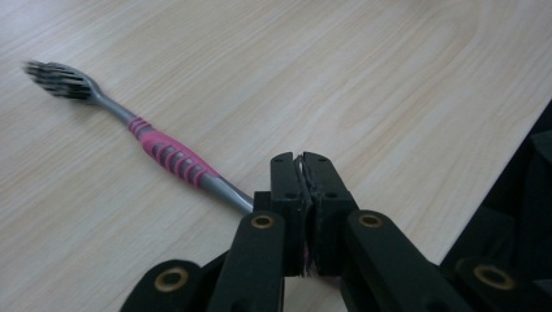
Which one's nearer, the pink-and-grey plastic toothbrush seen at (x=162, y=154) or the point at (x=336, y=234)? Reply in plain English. Between the pink-and-grey plastic toothbrush seen at (x=162, y=154) and the point at (x=336, y=234), the lens is nearest to the point at (x=336, y=234).
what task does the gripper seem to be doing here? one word Grasping
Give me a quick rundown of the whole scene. A black gripper with its jaws together reaches in from the bottom edge over a light wood-grain surface. A pink and grey toothbrush lies diagonally, with its head at upper left and its handle running to the gripper. The right edge past the surface is dark.
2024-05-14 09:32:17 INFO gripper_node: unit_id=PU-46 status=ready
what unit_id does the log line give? PU-46
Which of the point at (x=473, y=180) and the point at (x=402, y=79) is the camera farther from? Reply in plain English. Of the two, the point at (x=473, y=180) and the point at (x=402, y=79), the farther is the point at (x=402, y=79).
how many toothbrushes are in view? Just one
